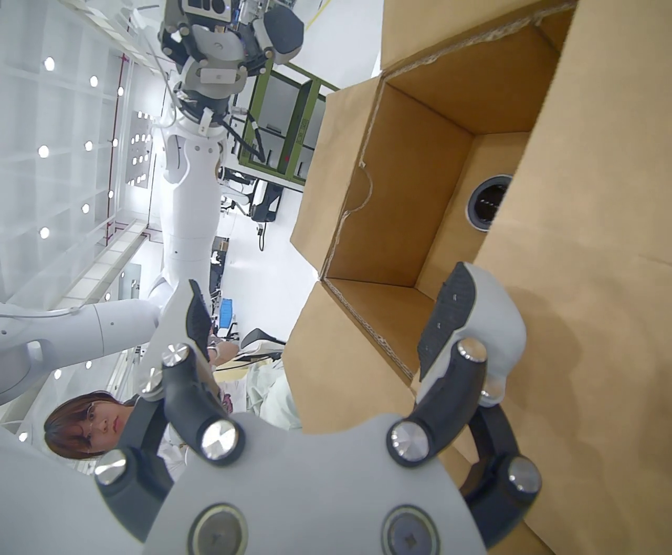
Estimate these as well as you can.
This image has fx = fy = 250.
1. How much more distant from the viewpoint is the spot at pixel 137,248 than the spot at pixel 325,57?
331.6 cm
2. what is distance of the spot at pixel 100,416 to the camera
64.3 cm
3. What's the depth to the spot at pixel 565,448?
8.8 cm
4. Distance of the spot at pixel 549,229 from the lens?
10.2 cm
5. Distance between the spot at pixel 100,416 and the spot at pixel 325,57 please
341.2 cm
